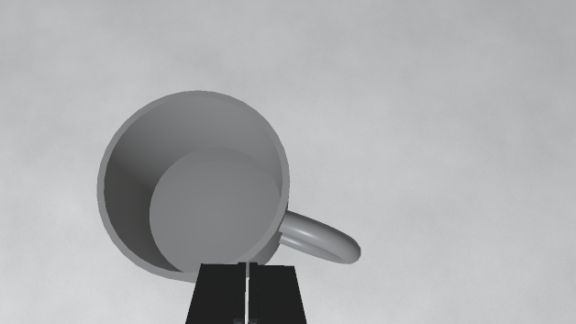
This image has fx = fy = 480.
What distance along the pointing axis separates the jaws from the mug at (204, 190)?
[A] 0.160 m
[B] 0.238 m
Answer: A
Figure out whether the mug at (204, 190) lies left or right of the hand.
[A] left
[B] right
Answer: A
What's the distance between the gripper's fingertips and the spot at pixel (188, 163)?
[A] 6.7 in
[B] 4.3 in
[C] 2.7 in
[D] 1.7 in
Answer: A
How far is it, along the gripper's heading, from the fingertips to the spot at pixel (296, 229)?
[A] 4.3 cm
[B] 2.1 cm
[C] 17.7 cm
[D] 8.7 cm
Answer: D
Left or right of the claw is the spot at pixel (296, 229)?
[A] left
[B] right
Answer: B
